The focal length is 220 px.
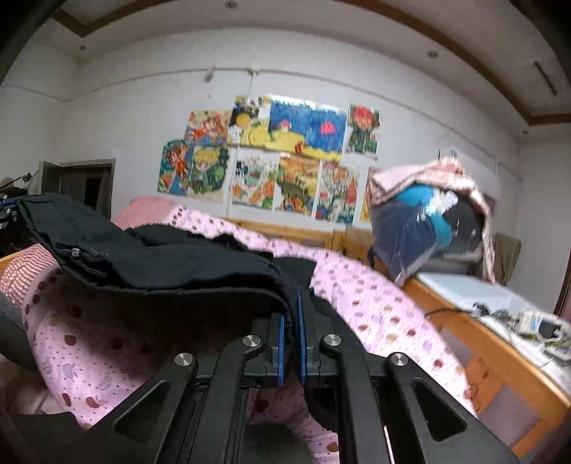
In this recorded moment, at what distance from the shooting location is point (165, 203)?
76.9 cm

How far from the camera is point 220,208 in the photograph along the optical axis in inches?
53.24

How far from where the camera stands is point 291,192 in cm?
135.1

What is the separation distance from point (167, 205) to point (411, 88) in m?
1.823

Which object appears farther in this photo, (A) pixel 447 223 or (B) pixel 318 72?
(B) pixel 318 72

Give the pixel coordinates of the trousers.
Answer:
(161,264)

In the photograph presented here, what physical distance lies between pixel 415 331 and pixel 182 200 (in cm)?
142.4

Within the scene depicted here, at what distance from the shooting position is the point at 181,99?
46.48 inches

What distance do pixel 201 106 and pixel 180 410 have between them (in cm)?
158.8

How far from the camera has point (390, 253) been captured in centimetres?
63.6

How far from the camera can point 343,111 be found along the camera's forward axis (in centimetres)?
125.1

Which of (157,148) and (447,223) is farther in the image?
(157,148)

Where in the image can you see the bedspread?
(357, 296)

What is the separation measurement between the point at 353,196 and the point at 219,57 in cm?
138.9

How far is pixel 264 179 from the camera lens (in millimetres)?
1329

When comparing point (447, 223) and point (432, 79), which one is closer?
point (447, 223)

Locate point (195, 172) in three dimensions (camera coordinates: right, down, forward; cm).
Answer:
(-58.0, -44.2, 129.9)

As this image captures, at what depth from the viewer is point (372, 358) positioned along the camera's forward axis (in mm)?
70

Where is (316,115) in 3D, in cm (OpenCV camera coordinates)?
(19.0, -80.1, 125.3)
